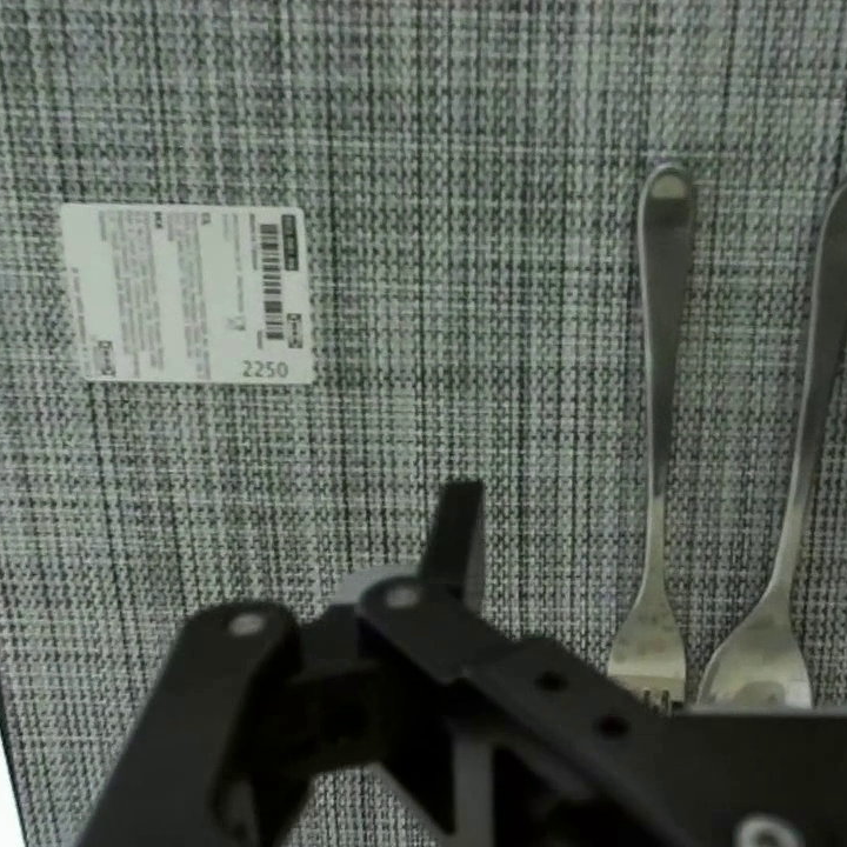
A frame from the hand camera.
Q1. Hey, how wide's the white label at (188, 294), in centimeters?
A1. Approximately 6 centimeters.

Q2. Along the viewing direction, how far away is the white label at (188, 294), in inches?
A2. It's roughly 9 inches from the lens.

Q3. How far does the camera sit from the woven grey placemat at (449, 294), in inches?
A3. 9 inches.

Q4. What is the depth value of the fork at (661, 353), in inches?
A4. Depth: 9 inches.

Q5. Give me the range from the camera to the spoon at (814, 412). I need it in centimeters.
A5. It's roughly 22 centimeters from the lens.

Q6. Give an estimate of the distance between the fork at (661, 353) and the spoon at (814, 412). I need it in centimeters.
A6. It comes to 4 centimeters.

